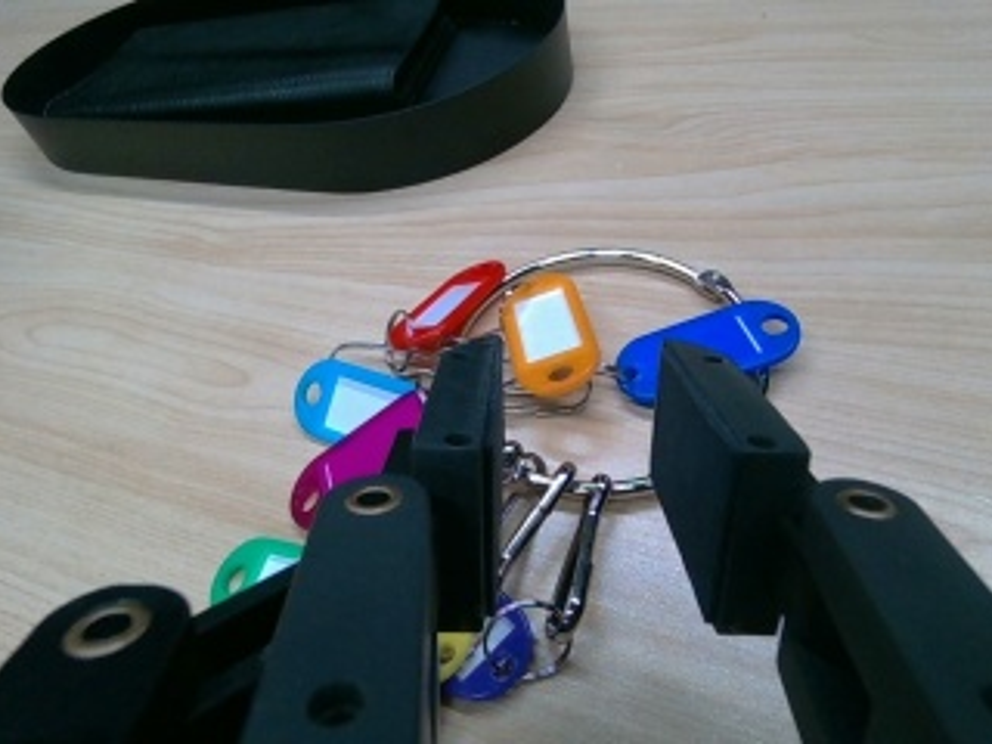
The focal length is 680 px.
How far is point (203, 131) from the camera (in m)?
0.27
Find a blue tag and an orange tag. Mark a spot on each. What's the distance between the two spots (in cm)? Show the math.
Blue tag: at (345, 392), depth: about 18.0 cm
Orange tag: at (544, 314), depth: about 17.9 cm
Difference in the image plane: about 5.7 cm
Depth difference = 18.0 - 17.9 = 0.1 cm
Total distance = sqrt(difference in the image plane^2 + depth difference^2) = sqrt(5.7^2 + 0.1^2) = 5.7 cm
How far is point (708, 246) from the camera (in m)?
0.21
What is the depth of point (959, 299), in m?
0.18
